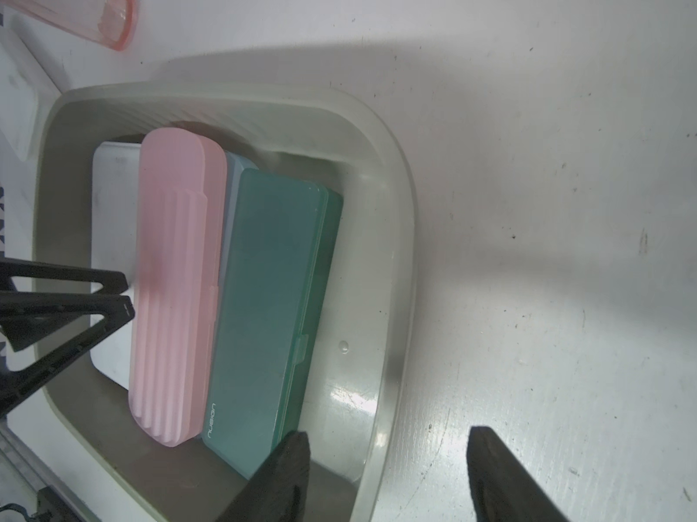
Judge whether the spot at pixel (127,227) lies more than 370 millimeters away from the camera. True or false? false
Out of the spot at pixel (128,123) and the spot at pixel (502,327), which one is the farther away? the spot at pixel (128,123)
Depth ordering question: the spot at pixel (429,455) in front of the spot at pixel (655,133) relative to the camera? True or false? false
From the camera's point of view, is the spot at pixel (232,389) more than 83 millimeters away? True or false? true
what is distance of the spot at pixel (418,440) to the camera around 175 millimeters
